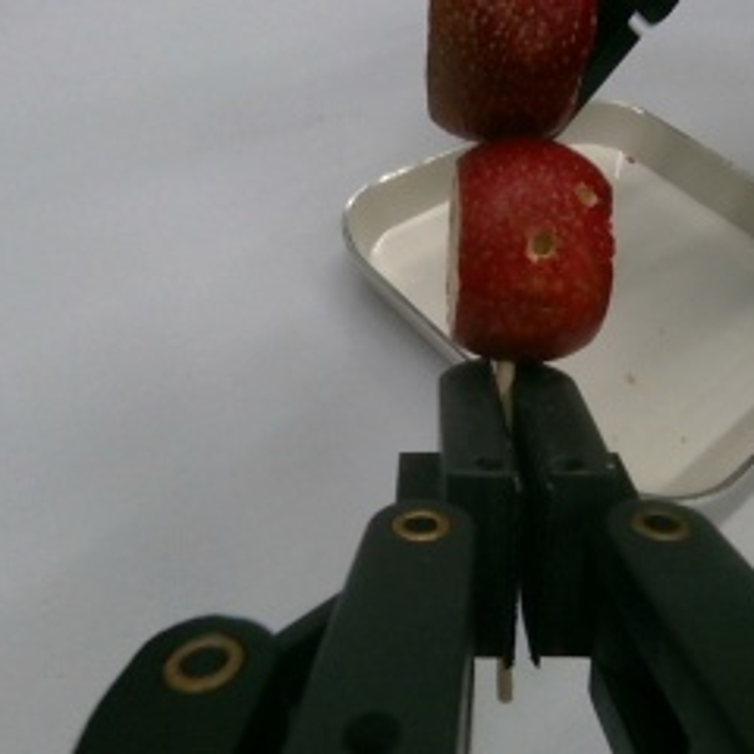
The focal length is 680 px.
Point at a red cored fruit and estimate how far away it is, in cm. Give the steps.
Position in the image: (529, 199)
Endpoints: (532, 139), (532, 359)
Apparent size = 359 − 139 = 220 px
Physical size ≈ 3.0 cm
Distance from the camera = focal length × physical size ÷ apparent size = 680 × 3.0 ÷ 220 = 9.3 cm
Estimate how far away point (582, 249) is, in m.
0.09
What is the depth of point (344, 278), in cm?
23.4
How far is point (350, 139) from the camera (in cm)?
28.3
